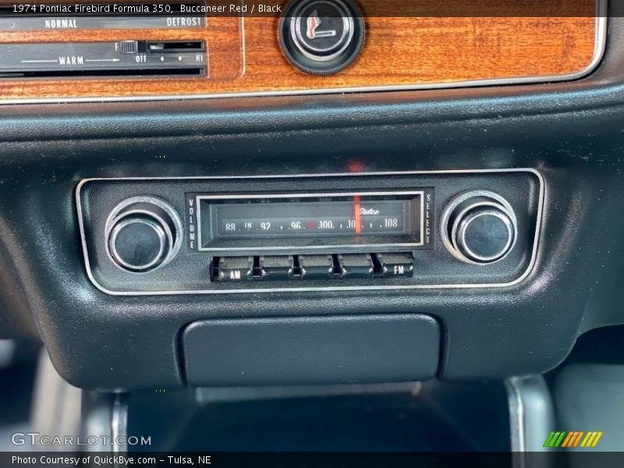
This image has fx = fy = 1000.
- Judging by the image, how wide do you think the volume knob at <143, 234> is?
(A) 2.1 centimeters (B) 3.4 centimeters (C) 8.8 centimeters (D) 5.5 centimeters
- B
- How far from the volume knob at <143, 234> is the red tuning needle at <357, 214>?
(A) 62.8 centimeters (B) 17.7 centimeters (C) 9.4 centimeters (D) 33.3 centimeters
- C
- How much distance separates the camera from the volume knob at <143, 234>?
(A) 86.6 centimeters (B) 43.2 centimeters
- B
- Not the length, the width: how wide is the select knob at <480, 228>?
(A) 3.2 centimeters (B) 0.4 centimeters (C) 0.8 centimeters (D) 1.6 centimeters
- A
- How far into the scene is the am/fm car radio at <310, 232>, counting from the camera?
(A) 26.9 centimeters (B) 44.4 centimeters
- B
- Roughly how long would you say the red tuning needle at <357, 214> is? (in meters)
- 0.017 meters.
